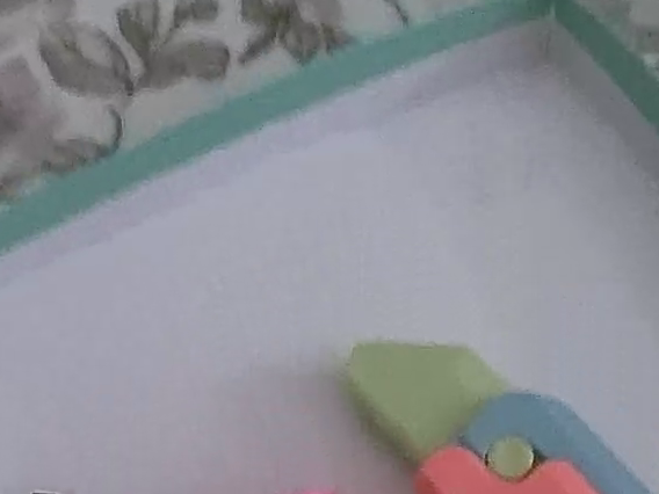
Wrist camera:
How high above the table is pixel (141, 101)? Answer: 0.0 cm
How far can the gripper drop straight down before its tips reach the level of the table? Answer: 4.6 cm
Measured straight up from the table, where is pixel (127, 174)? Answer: 2.3 cm
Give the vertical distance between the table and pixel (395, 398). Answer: 1.6 cm
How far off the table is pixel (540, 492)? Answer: 2.3 cm
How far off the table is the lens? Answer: 17.4 cm
